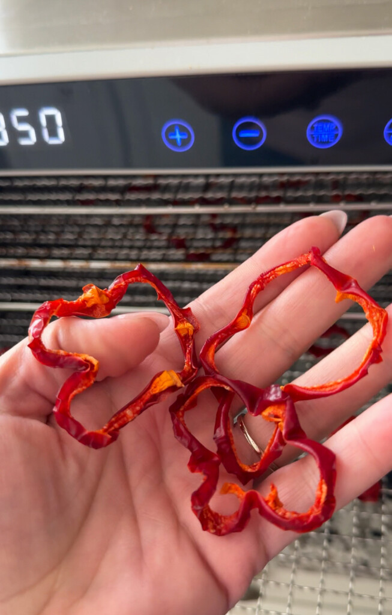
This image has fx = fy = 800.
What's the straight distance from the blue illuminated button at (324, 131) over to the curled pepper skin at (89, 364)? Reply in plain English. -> Somewhere around 0.121 m.
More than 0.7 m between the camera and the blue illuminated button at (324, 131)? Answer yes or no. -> no
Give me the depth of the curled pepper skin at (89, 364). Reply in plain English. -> It's about 0.303 m away.
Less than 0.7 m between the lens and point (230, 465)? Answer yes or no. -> yes
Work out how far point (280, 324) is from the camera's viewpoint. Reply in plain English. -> Depth: 0.333 m.
